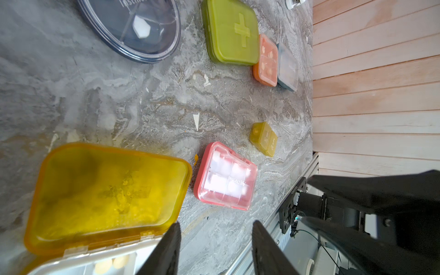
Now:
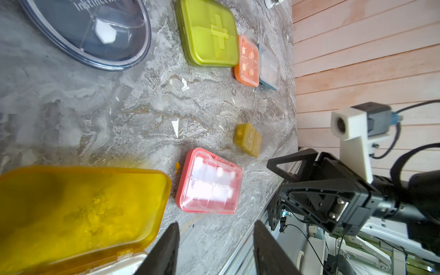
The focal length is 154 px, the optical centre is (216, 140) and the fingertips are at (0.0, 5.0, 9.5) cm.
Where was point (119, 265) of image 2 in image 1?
[142, 244]
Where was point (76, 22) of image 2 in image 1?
[117, 18]
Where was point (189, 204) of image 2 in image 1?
[206, 195]
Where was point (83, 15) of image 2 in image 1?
[124, 11]
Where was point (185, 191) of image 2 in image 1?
[203, 182]
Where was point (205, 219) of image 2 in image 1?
[219, 213]
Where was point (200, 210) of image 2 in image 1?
[216, 202]
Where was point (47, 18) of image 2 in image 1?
[97, 13]
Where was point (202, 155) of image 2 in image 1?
[219, 149]
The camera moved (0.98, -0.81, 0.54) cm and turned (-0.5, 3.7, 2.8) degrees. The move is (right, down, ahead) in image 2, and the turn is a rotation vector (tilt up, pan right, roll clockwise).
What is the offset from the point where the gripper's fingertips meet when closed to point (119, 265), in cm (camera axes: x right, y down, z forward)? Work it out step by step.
In image 1: (142, 244)
Lens distortion: small
Corrected for the turn = (142, 244) rotated by (0.5, -3.7, -2.8) degrees = (135, 249)
Parallax in x = 135 − 119 = 16 px
Pixels from centre = 135 − 216 = -81 px
Depth = (focal length × move right − pixels from centre × move ahead) / parallax = (154 × 0.98 − (-81) × 0.54) / 16 = (150.92 − (-43.74)) / 16 = 194.66 / 16 = 12.2 cm
Right of the camera ≈ -7.6 cm
Down from the camera ≈ 9.3 cm
Offset = (right, down, depth) − fingertips = (-7.6, 9.3, 12.2) − (0.0, 5.0, 9.5) = (-7.6, 4.3, 2.7) cm
If I closed now, would that point be between the fingertips? no
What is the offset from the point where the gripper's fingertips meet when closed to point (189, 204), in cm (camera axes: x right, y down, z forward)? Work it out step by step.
In image 1: (206, 195)
Lens distortion: small
Corrected for the turn = (206, 195) rotated by (0.5, -3.7, -2.8) degrees = (199, 194)
Parallax in x = 199 − 189 = 10 px
Pixels from centre = 199 − 216 = -17 px
Depth = (focal length × move right − pixels from centre × move ahead) / parallax = (154 × 0.98 − (-17) × 0.54) / 10 = (150.92 − (-9.18)) / 10 = 160.1 / 10 = 16.0 cm
Right of the camera ≈ -2.7 cm
Down from the camera ≈ 6.2 cm
Offset = (right, down, depth) − fingertips = (-2.7, 6.2, 16.0) − (0.0, 5.0, 9.5) = (-2.7, 1.2, 6.5) cm
If I closed now, would that point be between the fingertips? no
